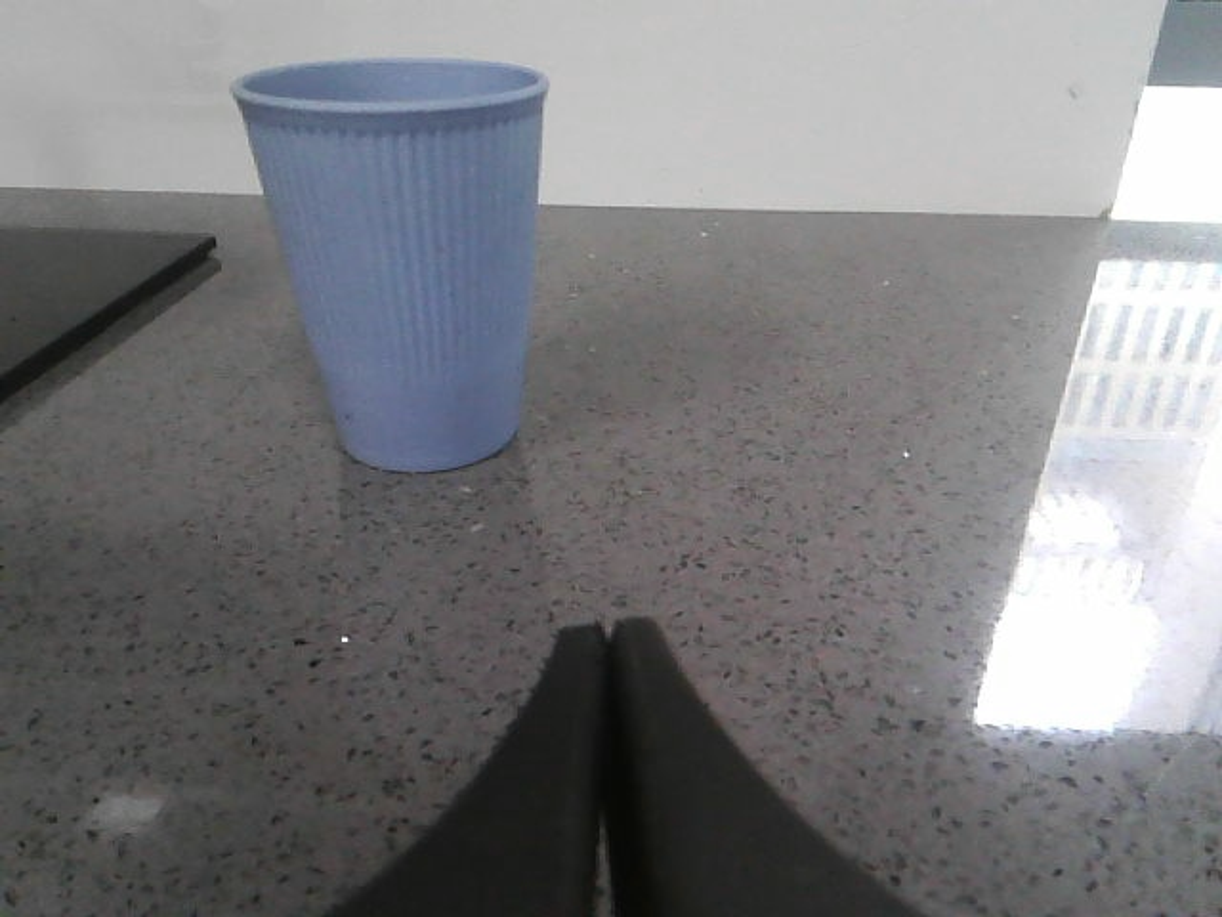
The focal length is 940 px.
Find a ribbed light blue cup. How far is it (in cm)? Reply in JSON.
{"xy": [396, 163], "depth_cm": 22.1}
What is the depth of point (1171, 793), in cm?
18.5
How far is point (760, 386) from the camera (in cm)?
34.0
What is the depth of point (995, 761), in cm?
19.0
